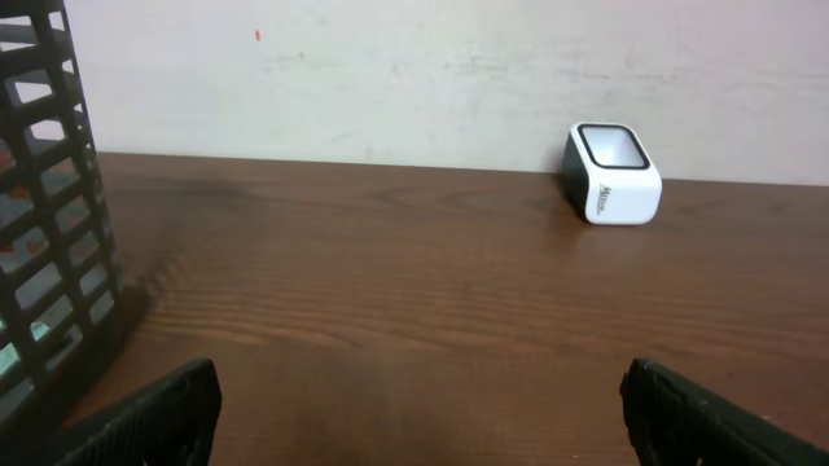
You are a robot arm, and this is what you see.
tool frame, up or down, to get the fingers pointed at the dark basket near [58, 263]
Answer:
Move the gripper down.
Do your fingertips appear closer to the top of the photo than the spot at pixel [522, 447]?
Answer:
Yes.
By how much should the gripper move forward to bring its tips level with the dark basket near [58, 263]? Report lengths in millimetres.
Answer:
Approx. 124 mm.
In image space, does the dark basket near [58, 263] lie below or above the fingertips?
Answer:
The dark basket near [58, 263] appears above the fingertips in the picture.
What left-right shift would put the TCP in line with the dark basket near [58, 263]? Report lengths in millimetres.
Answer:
I'd say 194 mm to the left.
